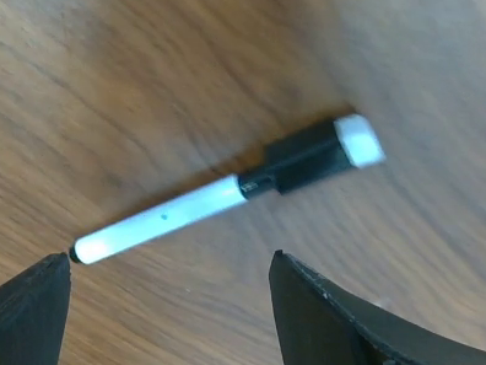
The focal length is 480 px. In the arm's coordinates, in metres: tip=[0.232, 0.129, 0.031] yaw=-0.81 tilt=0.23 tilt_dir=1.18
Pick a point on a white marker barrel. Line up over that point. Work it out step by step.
White marker barrel: pixel (219, 196)
Spot straight below the gripper: (173, 228)
Error right in the picture ≈ 0.014 m
Error up in the picture ≈ 0.015 m
Picture right, in the arm's axes = (cos(yaw), sin(yaw)) = (cos(-0.81), sin(-0.81)) = (0.689, -0.724)
Picture up, in the arm's axes = (-sin(yaw), cos(yaw)) = (0.724, 0.689)
Move = error right × picture right + error up × picture up = 0.014 × (0.689, -0.724) + 0.015 × (0.724, 0.689) = (0.021, 0.000) m
Goal = tip + move = (0.232, 0.129) + (0.021, 0.000) = (0.253, 0.129) m
Length of the move = √(0.021² + 0.000²) = 0.021 m
Lined up to begin with (within 0.02 m)? 0.021 ≥ 0.02, so no
